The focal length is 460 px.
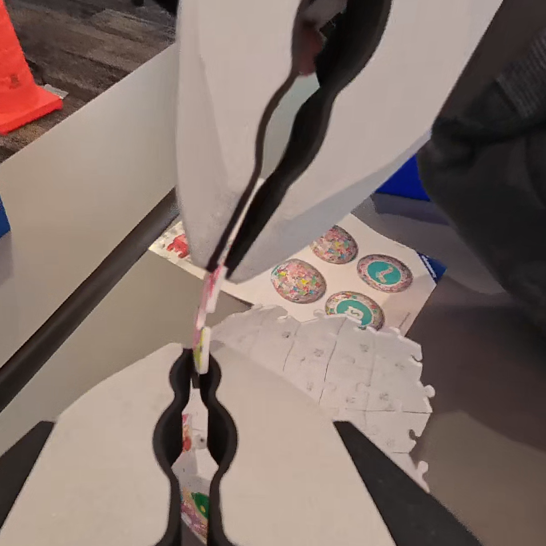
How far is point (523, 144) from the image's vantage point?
25.6cm

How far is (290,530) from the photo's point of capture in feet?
0.216

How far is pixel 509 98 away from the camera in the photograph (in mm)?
239

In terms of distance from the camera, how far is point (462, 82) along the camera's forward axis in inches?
4.76

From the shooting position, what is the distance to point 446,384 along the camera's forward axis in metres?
0.337

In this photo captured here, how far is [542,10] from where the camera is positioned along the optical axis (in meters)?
0.126

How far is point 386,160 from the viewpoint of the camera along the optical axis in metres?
0.116

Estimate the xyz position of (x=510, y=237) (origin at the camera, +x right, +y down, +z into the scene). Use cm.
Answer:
(12.6, -1.2, 28.9)

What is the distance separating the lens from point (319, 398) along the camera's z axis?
243mm

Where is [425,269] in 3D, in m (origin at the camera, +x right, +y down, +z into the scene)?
(0.124, 0.006, 0.427)

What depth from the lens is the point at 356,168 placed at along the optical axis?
114mm
